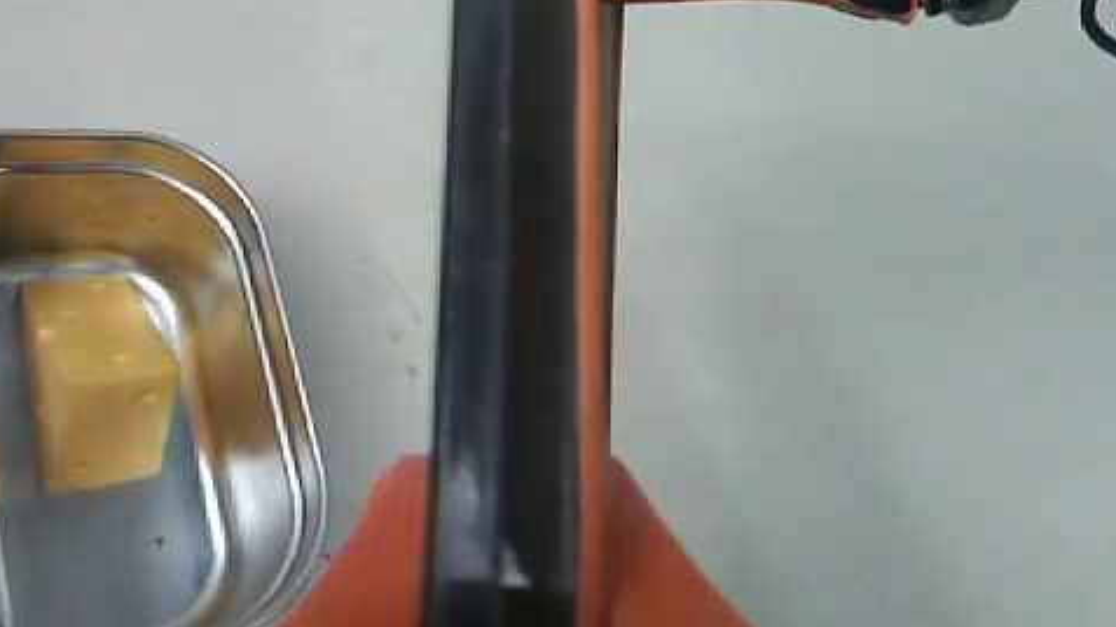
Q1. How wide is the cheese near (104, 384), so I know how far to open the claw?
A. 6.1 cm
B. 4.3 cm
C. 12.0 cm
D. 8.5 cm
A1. B

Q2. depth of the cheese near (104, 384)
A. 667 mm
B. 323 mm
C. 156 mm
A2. B

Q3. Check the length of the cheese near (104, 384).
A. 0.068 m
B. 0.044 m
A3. A

